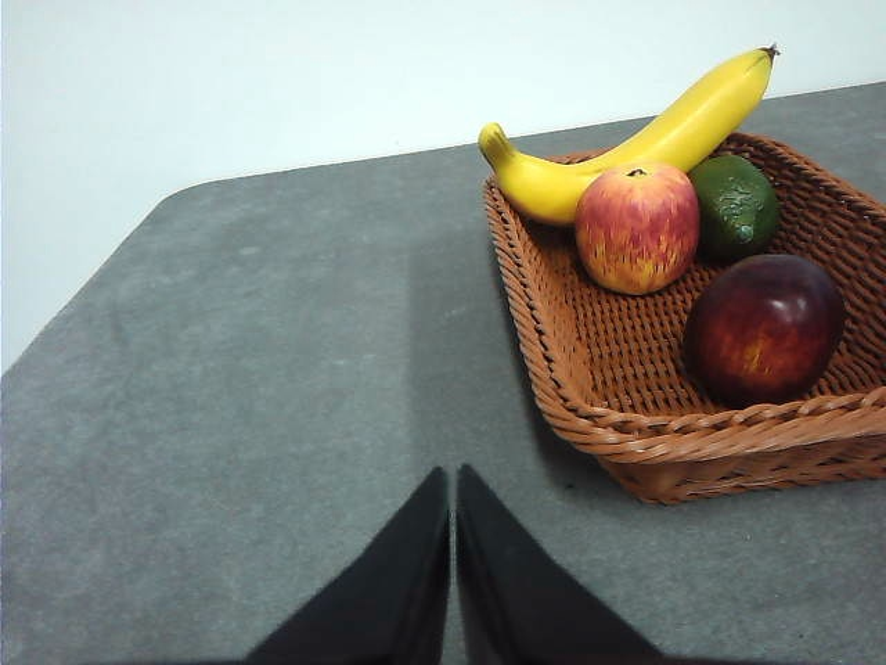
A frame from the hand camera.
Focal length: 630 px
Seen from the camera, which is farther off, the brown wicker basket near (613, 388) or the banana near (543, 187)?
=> The banana
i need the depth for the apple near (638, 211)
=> About 34.0 centimetres
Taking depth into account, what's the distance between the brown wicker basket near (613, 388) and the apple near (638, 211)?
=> About 10.0 centimetres
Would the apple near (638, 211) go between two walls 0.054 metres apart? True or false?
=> False
